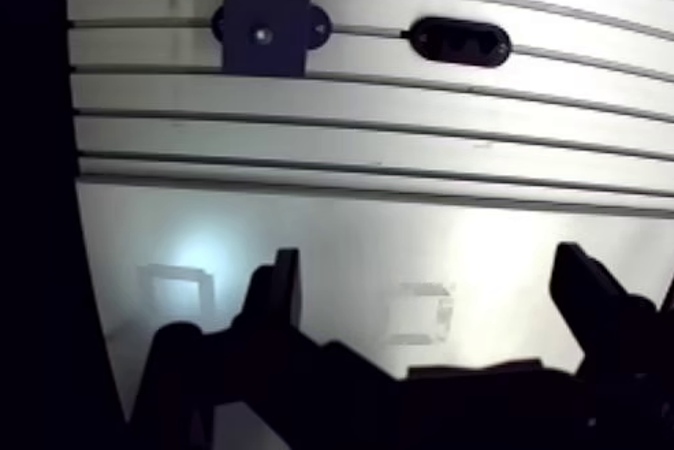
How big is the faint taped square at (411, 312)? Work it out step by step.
Real span ≈ 8.4 cm
Endpoints: (387, 311), (452, 316)
Apparent span = √((452 - 387)² + (316 - 311)²) = 65 px
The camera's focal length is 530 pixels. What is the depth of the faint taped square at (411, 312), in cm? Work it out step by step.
Distance = focal length · real span / apparent span = 530 · 8.4 / 65 = 68.5 cm
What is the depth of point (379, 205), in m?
0.580
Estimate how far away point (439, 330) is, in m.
0.657
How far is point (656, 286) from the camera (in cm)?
63.7
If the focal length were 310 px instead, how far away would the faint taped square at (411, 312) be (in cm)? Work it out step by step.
Distance = focal length · real span / apparent span = 310 · 8.4 / 65 = 40.1 cm
